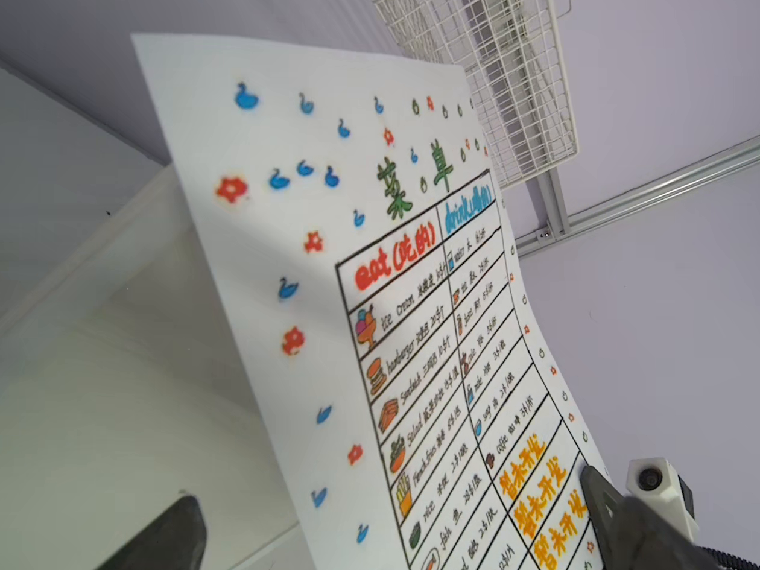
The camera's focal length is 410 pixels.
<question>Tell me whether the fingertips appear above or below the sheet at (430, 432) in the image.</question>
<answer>below</answer>
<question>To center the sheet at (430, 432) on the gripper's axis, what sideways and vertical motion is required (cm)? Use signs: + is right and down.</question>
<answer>(0.6, 4.1)</answer>
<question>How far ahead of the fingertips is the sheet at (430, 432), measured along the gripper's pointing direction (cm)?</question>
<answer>6.7</answer>
